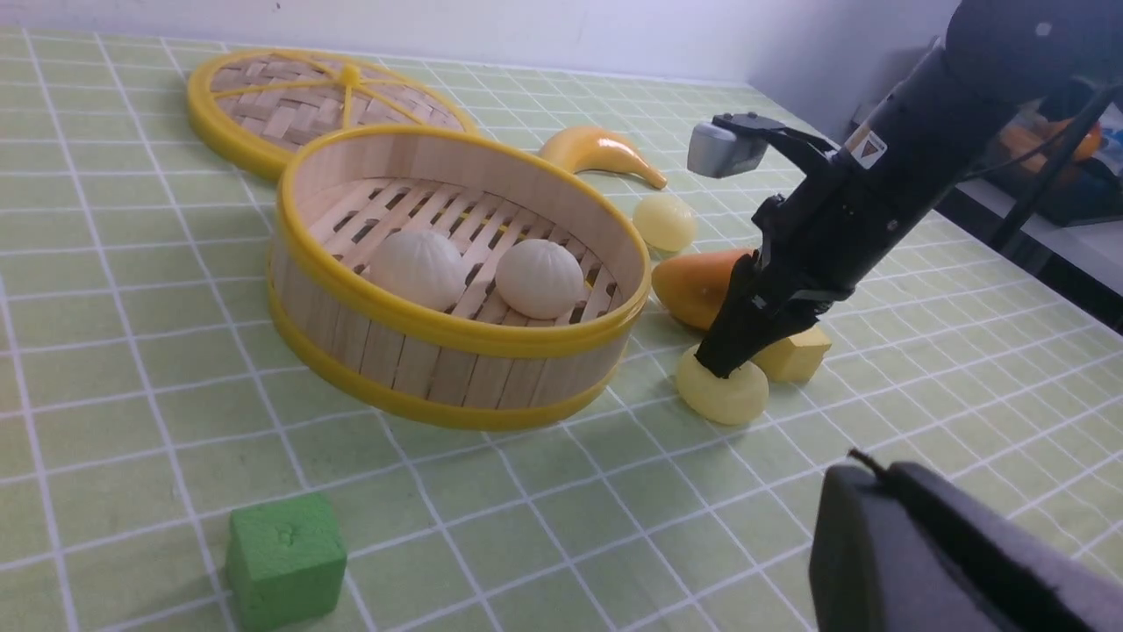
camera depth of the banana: 27.2 inches
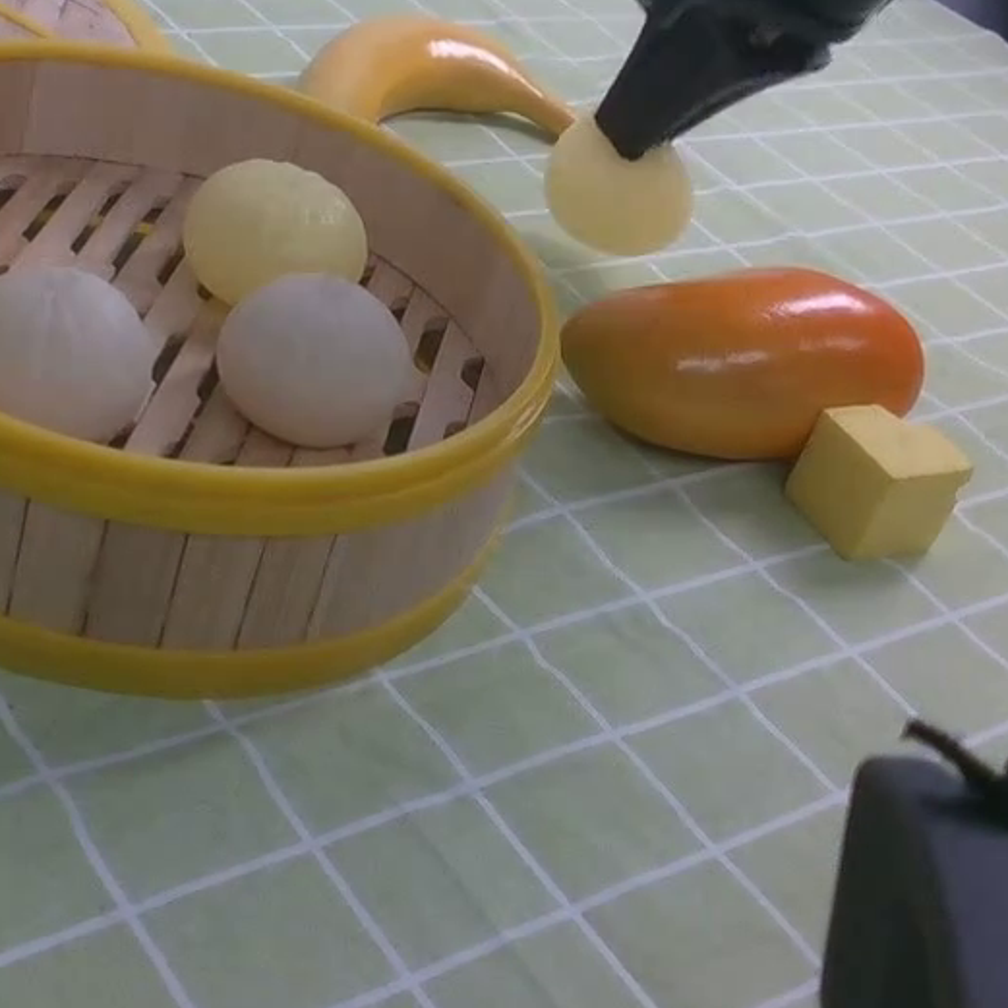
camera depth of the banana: 27.4 inches
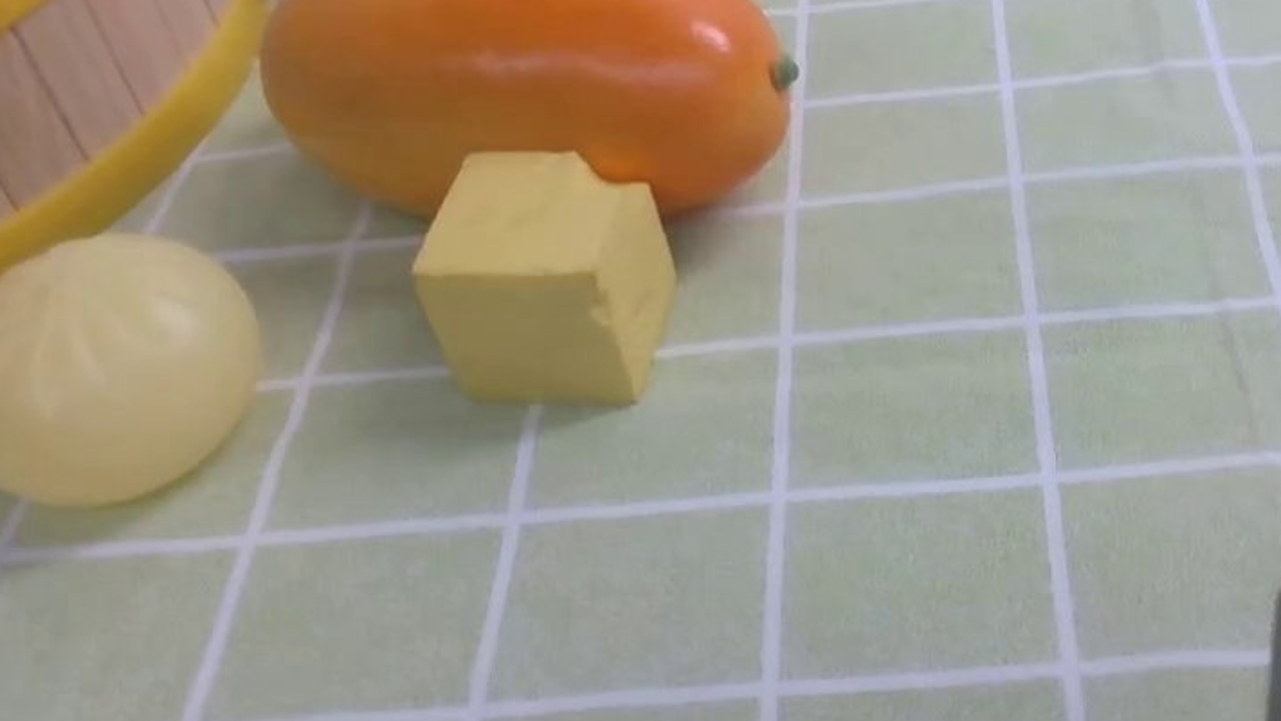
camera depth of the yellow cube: 11.6 inches
